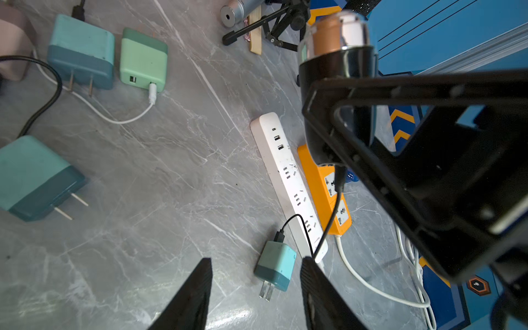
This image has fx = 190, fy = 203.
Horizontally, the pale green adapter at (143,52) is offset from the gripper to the left.
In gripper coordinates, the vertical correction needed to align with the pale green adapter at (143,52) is 9.7 centimeters up.
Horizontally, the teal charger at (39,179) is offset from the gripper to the left.
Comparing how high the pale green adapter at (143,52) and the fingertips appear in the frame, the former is higher.
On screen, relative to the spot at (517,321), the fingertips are higher.
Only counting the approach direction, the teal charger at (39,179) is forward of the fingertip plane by 5.0 centimeters.
